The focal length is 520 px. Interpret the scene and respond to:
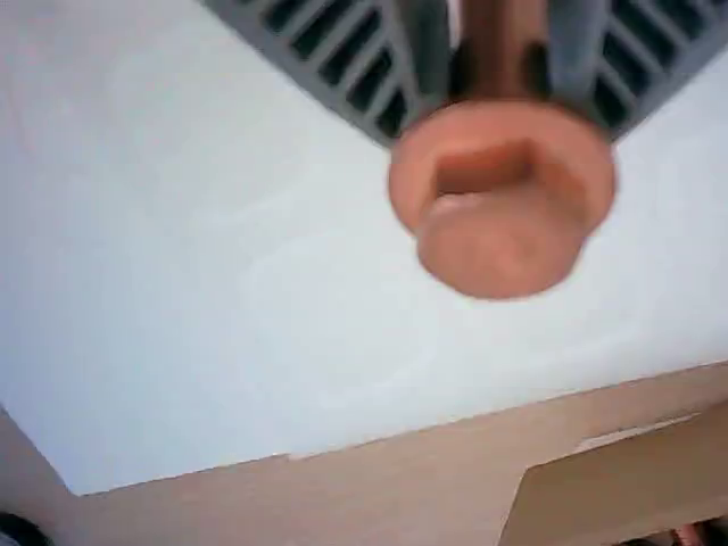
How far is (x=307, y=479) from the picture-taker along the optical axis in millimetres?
234

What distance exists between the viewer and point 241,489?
0.230m

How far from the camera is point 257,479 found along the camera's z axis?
0.231 m

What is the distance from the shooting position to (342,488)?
237 millimetres

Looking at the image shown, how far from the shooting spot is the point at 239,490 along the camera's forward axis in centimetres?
22.9
